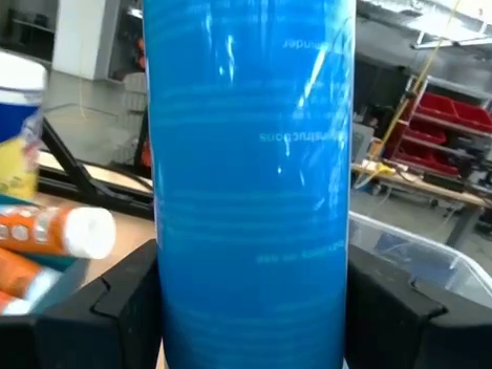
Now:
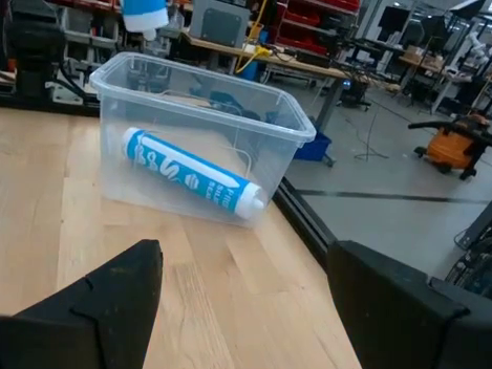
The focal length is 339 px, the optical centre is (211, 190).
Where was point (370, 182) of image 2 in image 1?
out of view
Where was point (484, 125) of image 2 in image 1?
out of view
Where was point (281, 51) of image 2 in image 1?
[404, 170]
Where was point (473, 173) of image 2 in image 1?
out of view
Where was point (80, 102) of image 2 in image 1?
hidden
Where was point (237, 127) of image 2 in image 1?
hidden
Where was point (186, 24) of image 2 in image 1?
hidden
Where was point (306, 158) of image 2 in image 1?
hidden
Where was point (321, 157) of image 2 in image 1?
hidden
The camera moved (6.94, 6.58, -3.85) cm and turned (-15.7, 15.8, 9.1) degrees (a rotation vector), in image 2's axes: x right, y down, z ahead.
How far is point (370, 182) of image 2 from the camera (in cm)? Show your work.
In image 1: out of view, so can't triangulate
Depth ≈ 281.0 cm
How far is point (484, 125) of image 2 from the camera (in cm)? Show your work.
In image 1: out of view, so can't triangulate
Depth ≈ 344.8 cm
